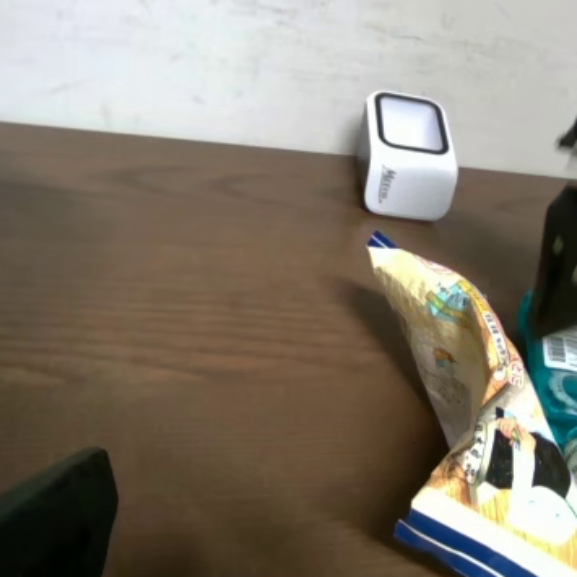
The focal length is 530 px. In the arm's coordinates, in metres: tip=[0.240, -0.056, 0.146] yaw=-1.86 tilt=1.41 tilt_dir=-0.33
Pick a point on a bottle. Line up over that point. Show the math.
Bottle: pixel (574, 360)
Where the gripper would land: below the image
Gap right in the image ≈ 0.169 m
Gap up in the image ≈ 0.197 m
Image right, in the arm's axes = (cos(yaw), sin(yaw)) = (cos(-1.86), sin(-1.86)) = (-0.285, -0.958)
Image up, in the arm's axes = (-sin(yaw), cos(yaw)) = (0.958, -0.285)
Move = gap right × image right + gap up × image up = 0.169 × (-0.285, -0.958) + 0.197 × (0.958, -0.285) = (0.141, -0.218) m
New position = tip + move = (0.240, -0.056) + (0.141, -0.218) = (0.381, -0.274) m
Length of the move = √(0.141² + (-0.218)²) = 0.260 m
Lined up before moving (within 0.02 m)? 0.260 ≥ 0.02, so no
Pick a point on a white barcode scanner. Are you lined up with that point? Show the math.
White barcode scanner: pixel (403, 153)
Where the gripper would land: below the image
Gap right in the image ≈ 0.058 m
Gap up in the image ≈ 0.418 m
Image right, in the arm's axes = (cos(yaw), sin(yaw)) = (cos(-1.86), sin(-1.86)) = (-0.285, -0.958)
Image up, in the arm's axes = (-sin(yaw), cos(yaw)) = (0.958, -0.285)
Move = gap right × image right + gap up × image up = 0.058 × (-0.285, -0.958) + 0.418 × (0.958, -0.285) = (0.384, -0.175) m
New position = tip + move = (0.240, -0.056) + (0.384, -0.175) = (0.624, -0.231) m
Length of the move = √(0.384² + (-0.175)²) = 0.422 m
Lined up (within 0.02 m)? 0.422 ≥ 0.02, so no
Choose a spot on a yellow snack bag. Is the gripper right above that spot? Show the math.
Yellow snack bag: pixel (501, 514)
Where the gripper would land: below the image
Gap right in the image ≈ 0.079 m
Gap up in the image ≈ 0.062 m
Image right, in the arm's axes = (cos(yaw), sin(yaw)) = (cos(-1.86), sin(-1.86)) = (-0.285, -0.958)
Image up, in the arm's axes = (-sin(yaw), cos(yaw)) = (0.958, -0.285)
Move = gap right × image right + gap up × image up = 0.079 × (-0.285, -0.958) + 0.062 × (0.958, -0.285) = (0.037, -0.093) m
New position = tip + move = (0.240, -0.056) + (0.037, -0.093) = (0.277, -0.149) m
Length of the move = √(0.037² + (-0.093)²) = 0.100 m
Lined up (within 0.02 m)? 0.100 ≥ 0.02, so no
